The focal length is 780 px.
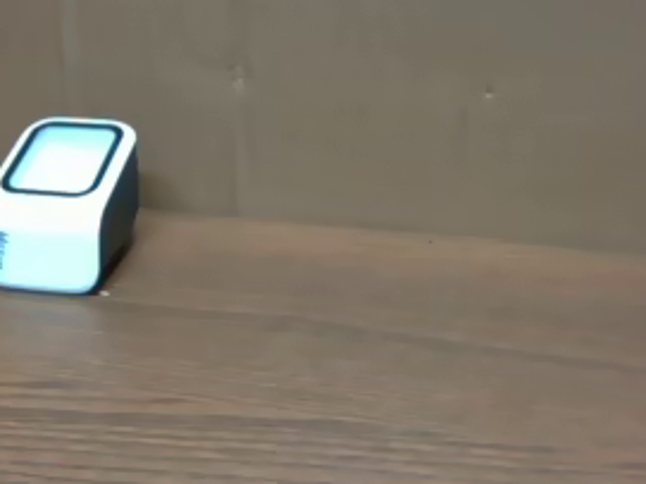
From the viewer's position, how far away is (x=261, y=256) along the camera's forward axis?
1.930 ft

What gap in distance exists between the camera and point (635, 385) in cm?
45.3

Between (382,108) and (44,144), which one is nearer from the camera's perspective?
(44,144)

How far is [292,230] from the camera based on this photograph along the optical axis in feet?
2.078

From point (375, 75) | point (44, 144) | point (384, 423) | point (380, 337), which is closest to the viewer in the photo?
point (384, 423)

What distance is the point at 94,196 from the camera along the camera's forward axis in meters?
0.512

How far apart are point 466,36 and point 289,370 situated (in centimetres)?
28.3

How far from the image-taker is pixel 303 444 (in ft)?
1.280

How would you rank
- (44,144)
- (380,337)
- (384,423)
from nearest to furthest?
(384,423), (380,337), (44,144)

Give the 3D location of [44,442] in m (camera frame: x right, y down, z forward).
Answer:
(-0.141, 0.102, 0.381)

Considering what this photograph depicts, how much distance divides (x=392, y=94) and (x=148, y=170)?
8.49 inches

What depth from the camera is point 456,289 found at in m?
0.552

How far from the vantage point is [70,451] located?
375 mm

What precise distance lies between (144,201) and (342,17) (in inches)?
9.12

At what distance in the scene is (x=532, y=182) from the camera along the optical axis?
0.609m

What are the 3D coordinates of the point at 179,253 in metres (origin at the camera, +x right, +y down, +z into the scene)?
(-0.110, 0.009, 0.587)

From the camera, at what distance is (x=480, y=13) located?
1.848 ft

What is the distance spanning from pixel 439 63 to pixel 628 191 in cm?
17.4

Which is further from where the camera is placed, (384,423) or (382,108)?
(382,108)

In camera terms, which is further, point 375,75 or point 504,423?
point 375,75

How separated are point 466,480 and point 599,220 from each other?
0.311 meters

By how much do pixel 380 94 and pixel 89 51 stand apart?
23.8 centimetres

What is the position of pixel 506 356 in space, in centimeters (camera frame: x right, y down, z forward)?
(11.0, 6.9, 47.5)
